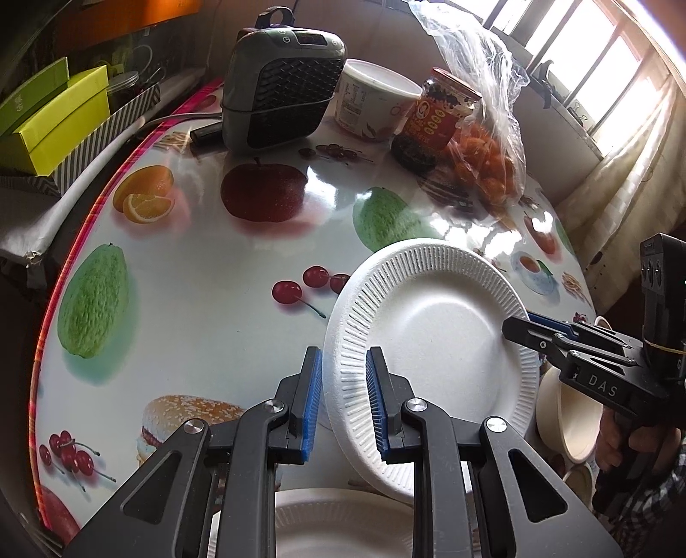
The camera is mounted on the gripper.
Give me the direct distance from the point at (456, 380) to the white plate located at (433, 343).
around 29 millimeters
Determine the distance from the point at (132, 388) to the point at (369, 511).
around 166 millimeters
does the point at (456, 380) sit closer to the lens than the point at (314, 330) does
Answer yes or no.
yes
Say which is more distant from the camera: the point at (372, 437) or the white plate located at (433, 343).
the white plate located at (433, 343)
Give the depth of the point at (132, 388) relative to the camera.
around 120 millimeters
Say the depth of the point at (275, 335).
around 166 millimeters
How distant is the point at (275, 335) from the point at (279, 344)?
around 6 millimeters
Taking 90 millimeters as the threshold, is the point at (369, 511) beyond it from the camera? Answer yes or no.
yes
